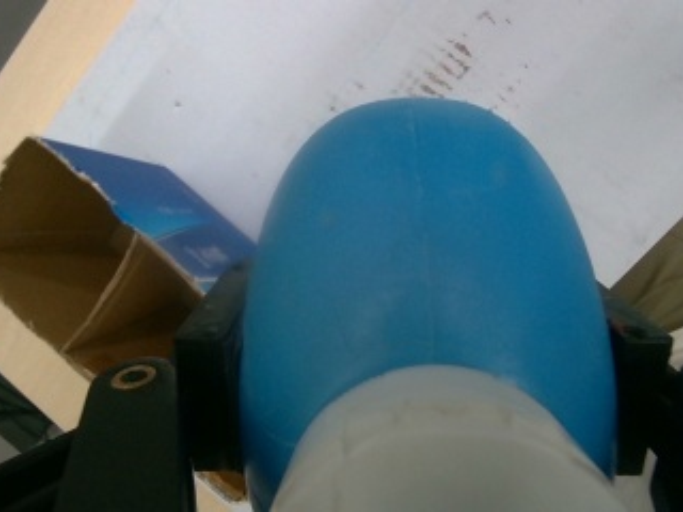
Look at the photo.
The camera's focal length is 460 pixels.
Input: Pixel (191, 218) and pixel (656, 427): which is further from the camera?
Output: pixel (191, 218)
Input: What's the distance from my viewpoint to pixel (218, 244)?
Output: about 37.5 cm
Input: So how far is pixel (573, 35) from pixel (596, 340)?
Output: about 40.4 cm
